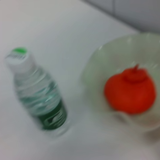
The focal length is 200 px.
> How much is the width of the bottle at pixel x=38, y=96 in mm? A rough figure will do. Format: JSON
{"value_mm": 57}
